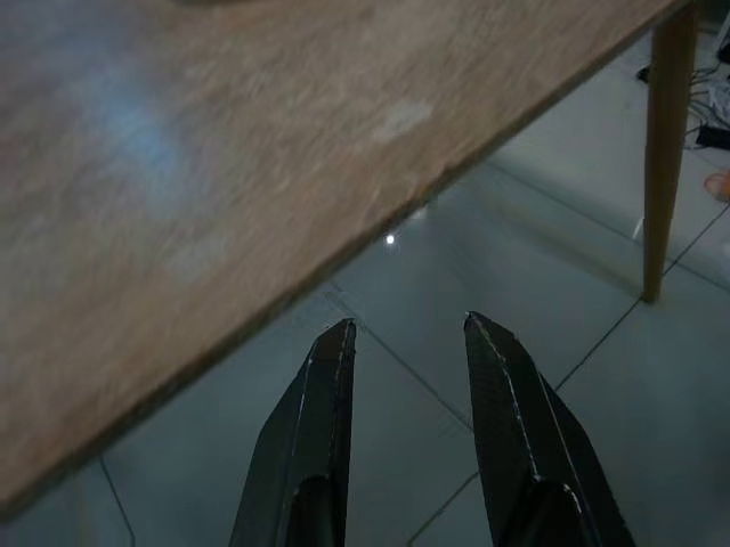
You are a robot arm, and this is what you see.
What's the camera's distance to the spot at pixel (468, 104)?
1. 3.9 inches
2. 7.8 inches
2.

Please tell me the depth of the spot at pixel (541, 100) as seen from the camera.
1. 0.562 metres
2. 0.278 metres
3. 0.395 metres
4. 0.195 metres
4.

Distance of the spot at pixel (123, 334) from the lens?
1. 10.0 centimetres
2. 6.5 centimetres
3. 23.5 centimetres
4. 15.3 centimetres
4.

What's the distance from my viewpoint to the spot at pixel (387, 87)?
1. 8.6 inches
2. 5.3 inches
1.

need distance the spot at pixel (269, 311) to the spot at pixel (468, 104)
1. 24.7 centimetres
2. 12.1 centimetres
2.

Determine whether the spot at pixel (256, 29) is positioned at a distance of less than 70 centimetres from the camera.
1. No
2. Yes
2.

